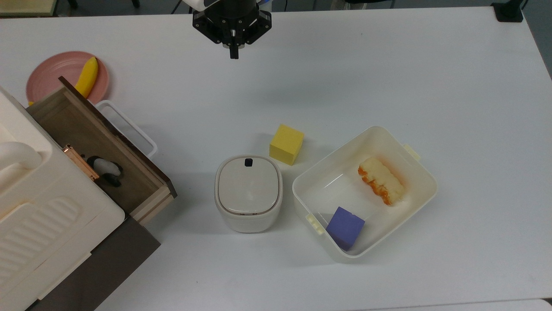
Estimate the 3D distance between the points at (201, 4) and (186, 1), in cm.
2.0
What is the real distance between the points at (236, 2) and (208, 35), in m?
0.110
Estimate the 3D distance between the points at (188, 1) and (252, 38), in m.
0.175
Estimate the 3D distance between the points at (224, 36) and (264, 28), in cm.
6.6
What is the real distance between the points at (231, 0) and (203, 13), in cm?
8.5
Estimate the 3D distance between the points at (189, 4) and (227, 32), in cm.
13.8
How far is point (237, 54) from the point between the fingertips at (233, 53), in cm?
1.2
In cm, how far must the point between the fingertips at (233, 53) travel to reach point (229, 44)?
4.4
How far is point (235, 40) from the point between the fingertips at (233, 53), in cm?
5.3
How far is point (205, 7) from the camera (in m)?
0.487
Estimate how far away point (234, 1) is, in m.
0.529
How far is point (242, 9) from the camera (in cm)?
54.8
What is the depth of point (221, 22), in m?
0.591
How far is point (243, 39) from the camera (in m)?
0.647
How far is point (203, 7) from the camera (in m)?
0.486
